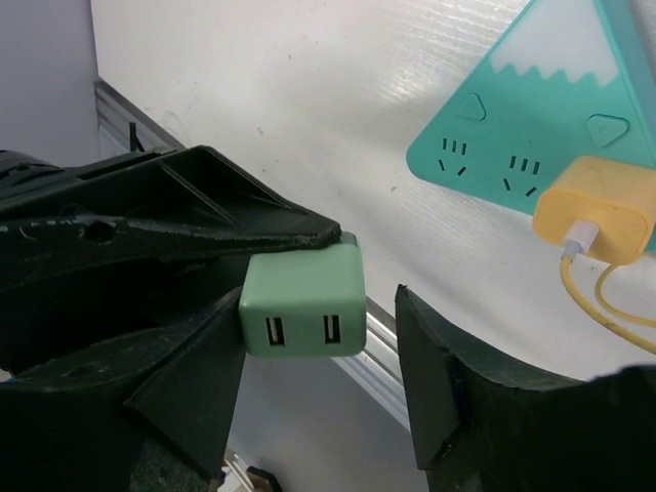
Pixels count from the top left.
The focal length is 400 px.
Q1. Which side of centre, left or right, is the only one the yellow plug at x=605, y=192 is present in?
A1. right

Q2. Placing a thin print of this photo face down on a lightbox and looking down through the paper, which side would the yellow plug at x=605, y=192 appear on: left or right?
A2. left

